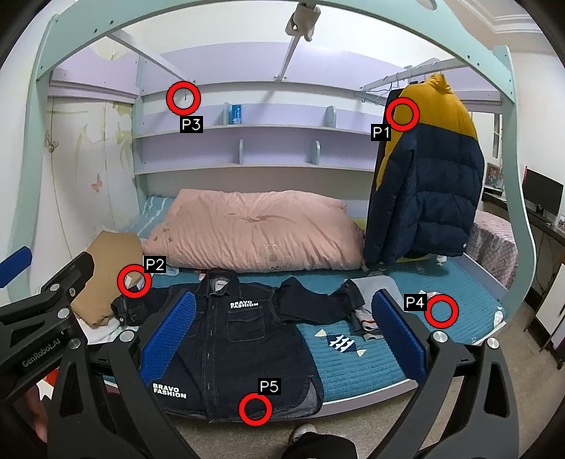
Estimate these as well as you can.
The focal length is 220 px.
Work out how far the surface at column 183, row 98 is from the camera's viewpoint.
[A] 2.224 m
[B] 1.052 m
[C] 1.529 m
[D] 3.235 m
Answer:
B
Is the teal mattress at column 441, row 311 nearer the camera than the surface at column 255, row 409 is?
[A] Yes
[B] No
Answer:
B
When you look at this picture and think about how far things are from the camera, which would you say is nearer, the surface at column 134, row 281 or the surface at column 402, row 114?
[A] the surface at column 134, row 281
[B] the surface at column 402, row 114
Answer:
B
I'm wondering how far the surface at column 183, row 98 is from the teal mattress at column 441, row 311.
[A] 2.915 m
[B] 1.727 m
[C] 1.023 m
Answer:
B
